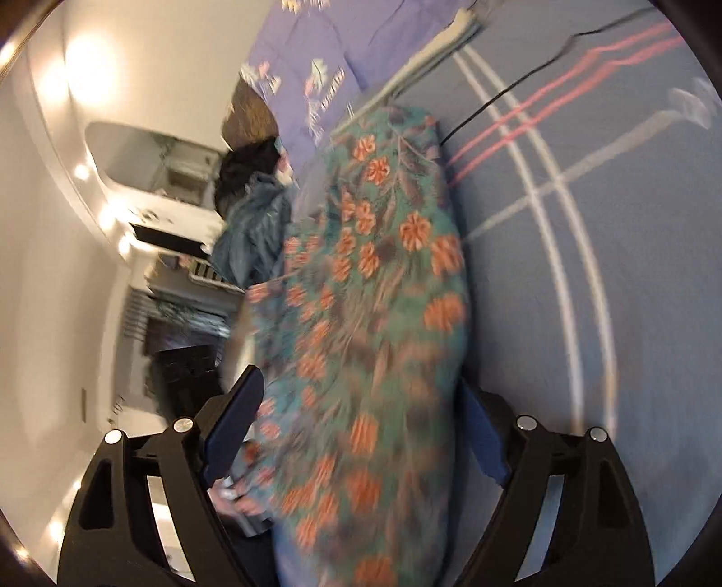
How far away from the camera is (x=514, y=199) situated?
0.335 feet

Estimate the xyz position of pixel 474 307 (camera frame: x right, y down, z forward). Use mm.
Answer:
(50, 6, 112)

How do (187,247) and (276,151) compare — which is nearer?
(276,151)

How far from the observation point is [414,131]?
0.157 meters

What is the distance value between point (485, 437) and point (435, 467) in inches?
1.01

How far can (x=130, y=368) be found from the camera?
142.52 inches

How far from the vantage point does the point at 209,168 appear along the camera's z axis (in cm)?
337.8

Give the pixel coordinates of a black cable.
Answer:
[505, 91]

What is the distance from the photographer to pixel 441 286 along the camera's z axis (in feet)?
0.365

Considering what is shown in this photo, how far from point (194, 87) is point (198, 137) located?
47.7 centimetres

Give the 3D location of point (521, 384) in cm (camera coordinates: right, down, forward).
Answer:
(5.9, 3.3, 8.4)

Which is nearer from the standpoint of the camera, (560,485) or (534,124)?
(560,485)

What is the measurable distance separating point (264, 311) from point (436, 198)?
7.22 inches

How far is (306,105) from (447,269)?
965 mm

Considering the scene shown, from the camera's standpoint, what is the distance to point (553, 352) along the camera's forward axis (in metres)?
0.077

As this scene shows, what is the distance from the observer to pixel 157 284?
12.094 feet

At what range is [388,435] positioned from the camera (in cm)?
10.4

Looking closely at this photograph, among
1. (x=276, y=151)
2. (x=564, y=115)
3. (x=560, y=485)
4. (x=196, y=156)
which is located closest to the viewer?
(x=560, y=485)
